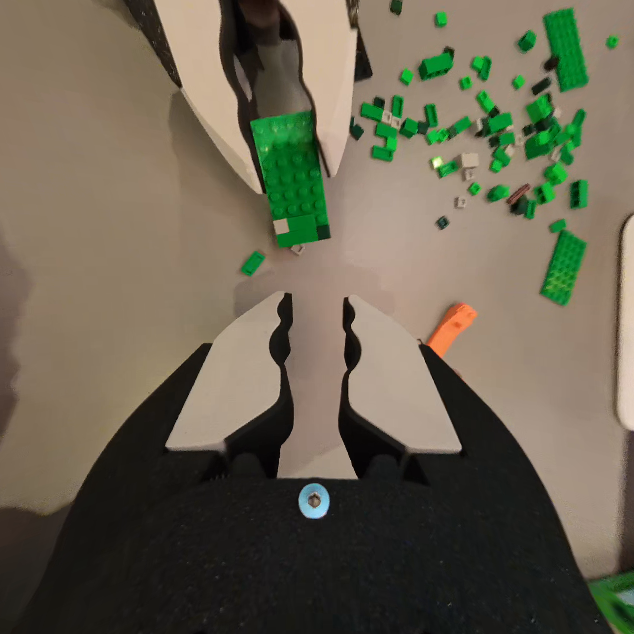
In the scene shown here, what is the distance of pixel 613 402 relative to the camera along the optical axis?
0.274 m

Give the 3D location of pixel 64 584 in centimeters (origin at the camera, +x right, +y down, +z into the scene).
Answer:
(-4.0, 4.3, 4.3)

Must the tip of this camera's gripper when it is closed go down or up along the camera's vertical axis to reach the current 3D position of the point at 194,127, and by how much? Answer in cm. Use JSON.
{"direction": "up", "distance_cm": 10.8}

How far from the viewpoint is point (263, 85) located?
6.89 inches

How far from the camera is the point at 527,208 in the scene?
233 mm

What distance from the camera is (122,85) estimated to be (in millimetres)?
155

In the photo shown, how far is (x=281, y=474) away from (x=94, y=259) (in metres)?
0.182

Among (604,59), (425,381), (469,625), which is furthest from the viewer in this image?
(604,59)

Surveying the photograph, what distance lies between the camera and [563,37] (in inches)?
9.20

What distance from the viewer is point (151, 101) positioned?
6.26 inches

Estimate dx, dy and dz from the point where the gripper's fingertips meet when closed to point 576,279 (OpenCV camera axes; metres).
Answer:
(0.249, -0.026, 0.111)

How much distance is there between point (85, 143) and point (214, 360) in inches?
6.43

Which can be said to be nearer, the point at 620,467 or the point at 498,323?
the point at 498,323

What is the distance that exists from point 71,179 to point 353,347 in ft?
0.604

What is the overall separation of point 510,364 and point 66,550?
28.9 centimetres

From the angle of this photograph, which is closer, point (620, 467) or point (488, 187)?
point (488, 187)

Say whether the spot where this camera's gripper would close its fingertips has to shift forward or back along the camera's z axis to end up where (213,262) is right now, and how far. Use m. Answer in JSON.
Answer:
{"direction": "forward", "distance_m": 0.028}

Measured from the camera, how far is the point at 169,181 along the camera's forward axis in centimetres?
16.3

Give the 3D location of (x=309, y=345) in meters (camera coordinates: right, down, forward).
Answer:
(-0.006, 0.020, 0.190)

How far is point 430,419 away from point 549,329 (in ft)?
0.853

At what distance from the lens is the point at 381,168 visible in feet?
0.653

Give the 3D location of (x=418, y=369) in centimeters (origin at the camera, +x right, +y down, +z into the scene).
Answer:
(3.2, 1.7, 8.3)

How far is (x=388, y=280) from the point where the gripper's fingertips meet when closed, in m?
0.084

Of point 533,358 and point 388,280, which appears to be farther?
point 533,358

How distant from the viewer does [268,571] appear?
4.1cm

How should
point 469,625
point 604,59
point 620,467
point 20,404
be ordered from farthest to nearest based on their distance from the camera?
1. point 620,467
2. point 604,59
3. point 20,404
4. point 469,625

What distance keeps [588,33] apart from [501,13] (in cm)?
10.2
